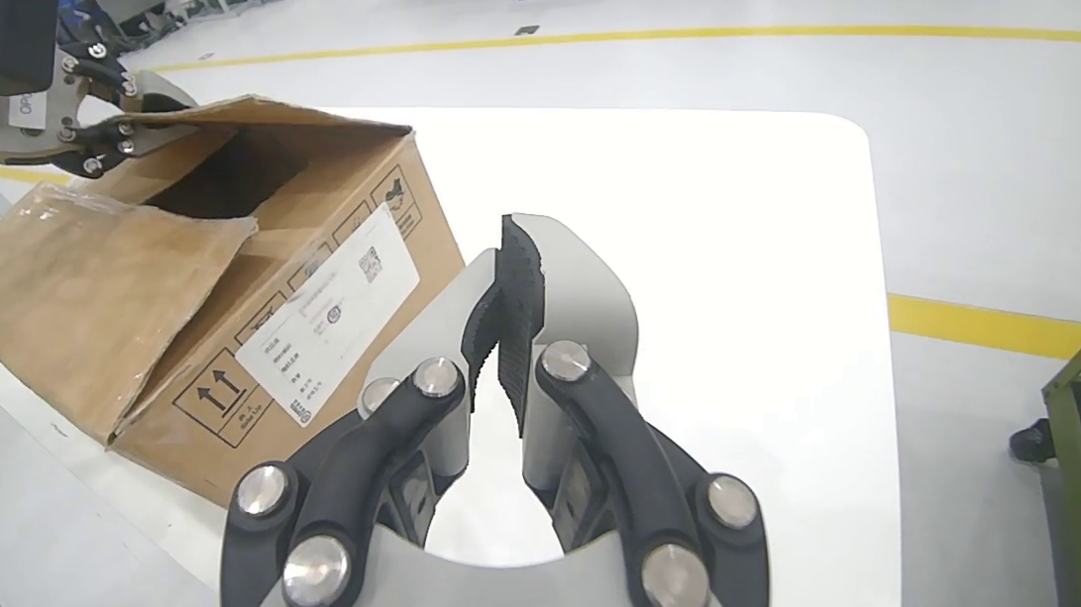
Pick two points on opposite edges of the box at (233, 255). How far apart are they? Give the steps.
True span ≈ 22.1 cm
Edge pixels: (71, 420), (364, 122)
Apparent span = √((364 − 71)² + (420 − 122)²) = 418 px
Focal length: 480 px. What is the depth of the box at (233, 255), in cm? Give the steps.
Distance = focal length × true span ÷ apparent span = 480 × 22.1 ÷ 418 = 25.4 cm
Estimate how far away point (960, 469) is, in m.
0.740
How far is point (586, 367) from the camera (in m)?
0.085
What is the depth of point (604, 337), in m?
0.099
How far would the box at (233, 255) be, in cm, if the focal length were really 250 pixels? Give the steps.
Distance = focal length × true span ÷ apparent span = 250 × 22.1 ÷ 418 = 13.2 cm
